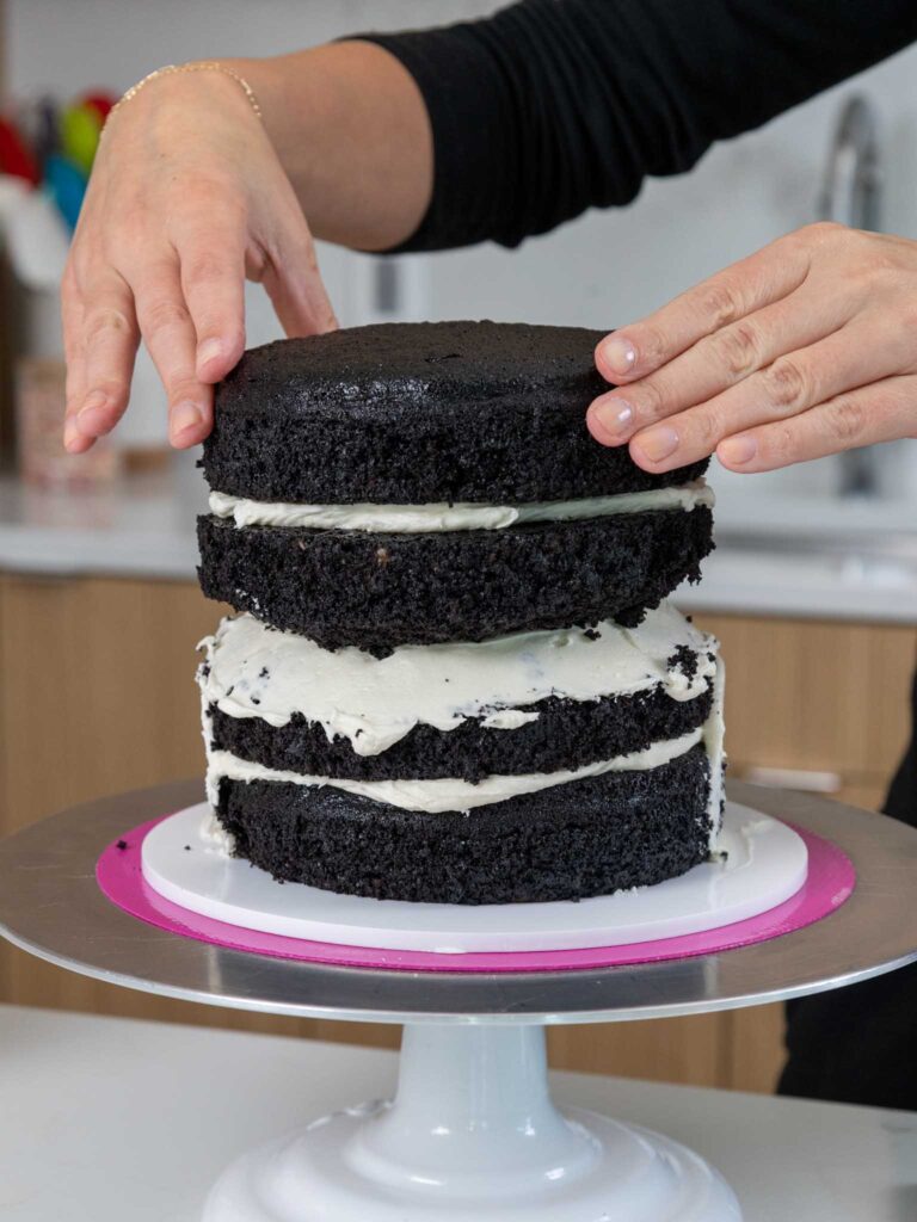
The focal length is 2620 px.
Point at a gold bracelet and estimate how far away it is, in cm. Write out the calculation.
Position in the image: (186, 68)
Edge pixels: (121, 94), (244, 78)
Size in the image = √((244 - 121)² + (94 - 78)²) = 124 px
Physical size ≈ 4.9 cm
Depth = focal length × physical size / size in the image = 2620 × 4.9 / 124 = 103.5 cm
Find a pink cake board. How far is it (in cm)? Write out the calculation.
Position in the image: (211, 931)
Edge pixels: (102, 888), (829, 913)
Size in the image = √((829 - 102)² + (913 - 888)²) = 727 px
Physical size ≈ 23.5 cm
Depth = focal length × physical size / size in the image = 2620 × 23.5 / 727 = 84.7 cm
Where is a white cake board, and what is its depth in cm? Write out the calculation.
Position in the image: (479, 929)
Edge pixels: (161, 895), (798, 889)
Size in the image = √((798 - 161)² + (895 - 889)²) = 637 px
Physical size ≈ 20.8 cm
Depth = focal length × physical size / size in the image = 2620 × 20.8 / 637 = 85.6 cm
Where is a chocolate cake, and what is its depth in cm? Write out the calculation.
Position in the image: (453, 625)
Edge pixels: (336, 333), (555, 895)
Size in the image = √((555 - 336)² + (895 - 333)²) = 603 px
Physical size ≈ 20.0 cm
Depth = focal length × physical size / size in the image = 2620 × 20.0 / 603 = 86.9 cm
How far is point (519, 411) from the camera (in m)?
0.838
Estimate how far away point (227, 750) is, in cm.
91.7
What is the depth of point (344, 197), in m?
1.128
